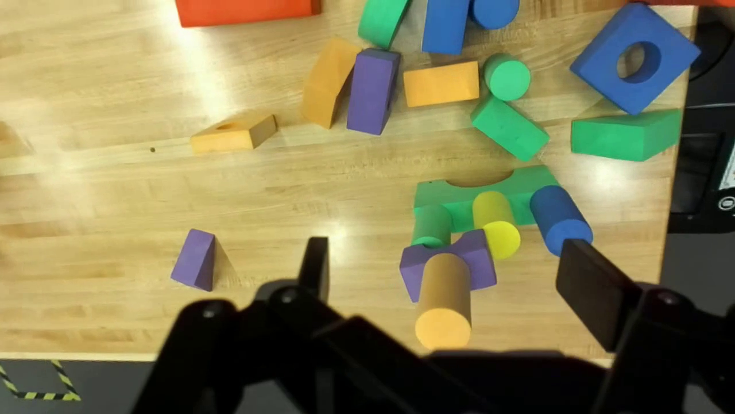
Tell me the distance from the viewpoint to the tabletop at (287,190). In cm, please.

55.6 cm

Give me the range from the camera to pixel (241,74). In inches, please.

19.9 in

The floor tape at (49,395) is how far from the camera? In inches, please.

94.0 in

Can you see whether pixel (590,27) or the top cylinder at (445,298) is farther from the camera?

pixel (590,27)

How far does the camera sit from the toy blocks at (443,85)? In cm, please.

43.2 cm

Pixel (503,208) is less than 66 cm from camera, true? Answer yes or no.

yes

